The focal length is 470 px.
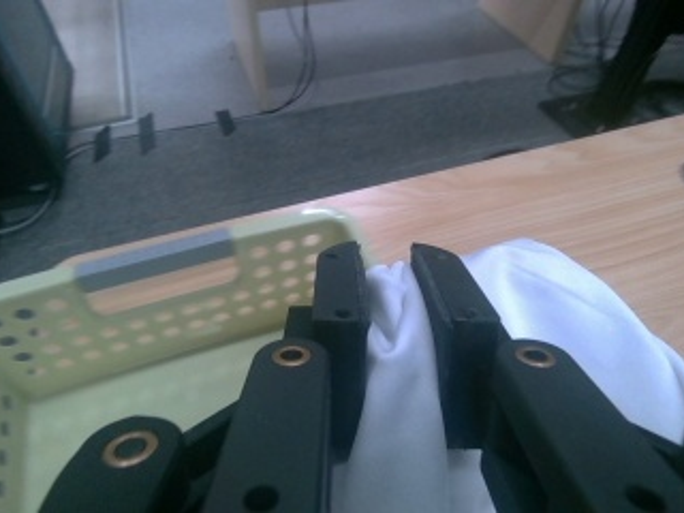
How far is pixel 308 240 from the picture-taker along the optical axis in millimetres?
263

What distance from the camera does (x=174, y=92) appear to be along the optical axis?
169.5 centimetres

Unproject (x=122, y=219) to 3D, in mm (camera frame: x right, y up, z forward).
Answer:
(-604, 103, 1279)

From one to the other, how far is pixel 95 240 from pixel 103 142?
1.428 feet

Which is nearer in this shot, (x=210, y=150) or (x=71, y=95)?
(x=210, y=150)

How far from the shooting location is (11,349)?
0.787 ft

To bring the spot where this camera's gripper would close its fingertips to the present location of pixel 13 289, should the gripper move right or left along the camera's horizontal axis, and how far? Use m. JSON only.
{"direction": "left", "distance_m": 0.168}

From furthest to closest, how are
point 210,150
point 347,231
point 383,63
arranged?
point 383,63 > point 210,150 > point 347,231

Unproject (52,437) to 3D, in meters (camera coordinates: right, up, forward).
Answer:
(-0.161, -0.100, 0.257)

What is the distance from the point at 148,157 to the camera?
4.759 feet

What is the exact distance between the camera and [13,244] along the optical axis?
3.989 feet

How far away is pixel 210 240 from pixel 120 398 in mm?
114

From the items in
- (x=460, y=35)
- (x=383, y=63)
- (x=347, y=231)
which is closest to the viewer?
(x=347, y=231)

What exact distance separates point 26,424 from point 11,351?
0.048 metres

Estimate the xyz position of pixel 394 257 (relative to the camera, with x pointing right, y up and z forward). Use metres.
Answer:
(0.039, -0.001, 0.344)

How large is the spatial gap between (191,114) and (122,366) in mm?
1489

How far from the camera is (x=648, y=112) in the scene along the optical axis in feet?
5.058

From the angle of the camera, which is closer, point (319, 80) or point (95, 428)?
point (95, 428)

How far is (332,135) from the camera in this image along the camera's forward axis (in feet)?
5.002

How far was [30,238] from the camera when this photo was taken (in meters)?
1.231

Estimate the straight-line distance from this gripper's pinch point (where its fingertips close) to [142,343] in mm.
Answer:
209

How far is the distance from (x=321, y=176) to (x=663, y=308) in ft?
3.769

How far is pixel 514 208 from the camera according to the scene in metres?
0.378

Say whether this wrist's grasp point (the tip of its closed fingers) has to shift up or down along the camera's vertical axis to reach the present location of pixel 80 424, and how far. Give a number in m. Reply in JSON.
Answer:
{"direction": "down", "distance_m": 0.087}

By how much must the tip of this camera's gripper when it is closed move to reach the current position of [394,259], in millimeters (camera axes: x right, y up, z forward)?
(29, 5, 230)

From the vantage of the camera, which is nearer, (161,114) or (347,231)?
(347,231)

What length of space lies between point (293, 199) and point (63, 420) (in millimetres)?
1096
